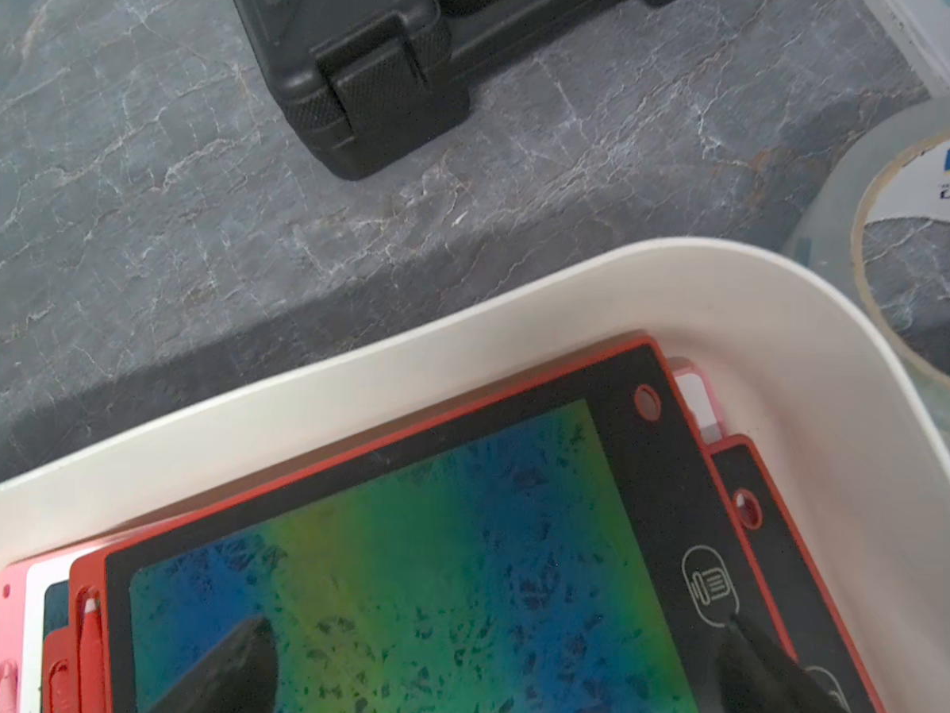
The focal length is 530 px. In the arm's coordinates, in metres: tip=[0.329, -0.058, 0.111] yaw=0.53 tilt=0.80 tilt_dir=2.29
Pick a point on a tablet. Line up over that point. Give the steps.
Tablet: at (498, 577)
Where the gripper would land: (545, 617)
Error right in the picture: about -0.015 m
Error up in the picture: about 0.011 m
Picture right, in the arm's axes = (cos(yaw), sin(yaw)) = (cos(0.53), sin(0.53)) = (0.863, 0.506)
Picture up, in the arm's axes = (-sin(yaw), cos(yaw)) = (-0.506, 0.863)
Move = error right * picture right + error up * picture up = -0.015 * (0.863, 0.506) + 0.011 * (-0.506, 0.863) = (-0.019, 0.002) m
New position = tip + move = (0.329, -0.058) + (-0.019, 0.002) = (0.310, -0.056) m
Length of the move = sqrt((-0.019)^2 + 0.002^2) = 0.019 m
Already lined up (within 0.02 m)? 0.019 < 0.02, so yes
